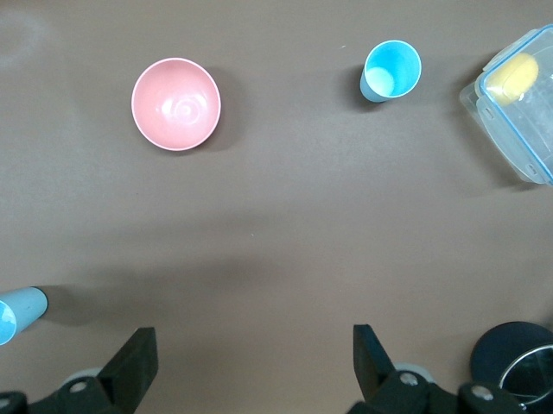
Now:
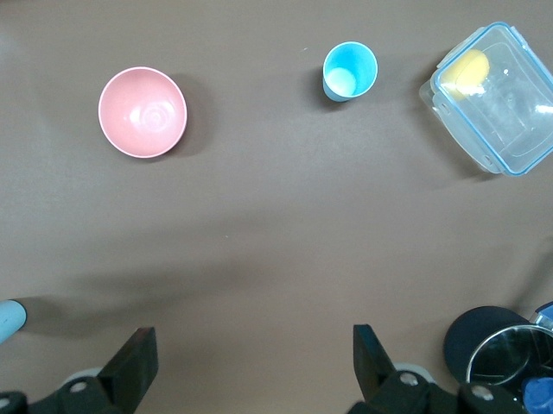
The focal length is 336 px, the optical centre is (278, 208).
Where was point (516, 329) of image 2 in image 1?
[552, 348]
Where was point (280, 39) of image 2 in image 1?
[318, 35]
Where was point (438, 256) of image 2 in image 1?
[470, 267]
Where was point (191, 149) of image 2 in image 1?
[221, 144]
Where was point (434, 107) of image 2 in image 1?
[476, 111]
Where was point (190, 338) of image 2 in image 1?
[209, 336]
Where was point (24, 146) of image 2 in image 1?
[55, 133]
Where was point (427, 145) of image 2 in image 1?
[465, 151]
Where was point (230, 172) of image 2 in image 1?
[259, 170]
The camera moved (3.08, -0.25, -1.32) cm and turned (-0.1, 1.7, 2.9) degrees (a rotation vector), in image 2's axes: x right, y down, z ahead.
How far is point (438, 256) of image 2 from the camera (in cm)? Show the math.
Match in image 1: (470, 267)
Lens distortion: small
Without the rotation = (470, 267) rotated by (0.1, -1.7, -2.9) degrees = (460, 256)
Disparity in x = 460 - 438 = 22 px
Pixels from centre = 460 - 278 = 182 px
Depth = (focal length · move right - pixels from centre · move ahead) / disparity = (336 · 3.08 - 182 · (-1.32)) / 22 = (1034.88 - (-240.24)) / 22 = 1275.12 / 22 = 58.0 cm
